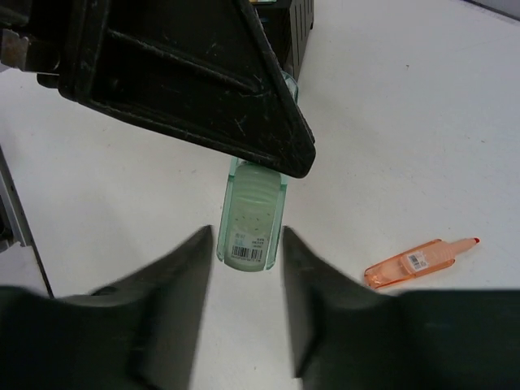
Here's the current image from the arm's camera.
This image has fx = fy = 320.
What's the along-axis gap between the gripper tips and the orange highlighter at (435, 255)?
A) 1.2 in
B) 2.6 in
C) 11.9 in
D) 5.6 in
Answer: B)
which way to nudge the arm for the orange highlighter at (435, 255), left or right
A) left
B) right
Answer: B)
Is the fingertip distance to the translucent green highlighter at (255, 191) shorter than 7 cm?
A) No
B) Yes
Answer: B)
